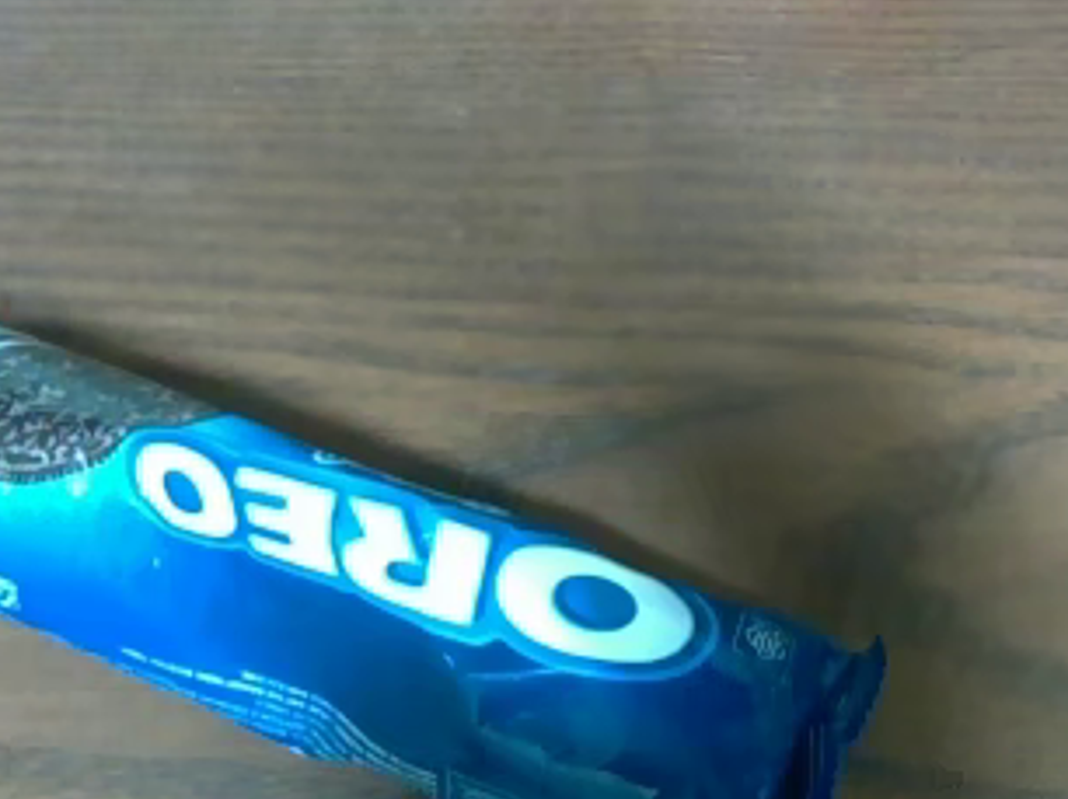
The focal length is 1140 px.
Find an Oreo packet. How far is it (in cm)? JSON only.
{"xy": [623, 713], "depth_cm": 15.9}
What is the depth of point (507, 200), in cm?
23.2
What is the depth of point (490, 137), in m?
0.24
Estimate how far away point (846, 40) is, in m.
0.24
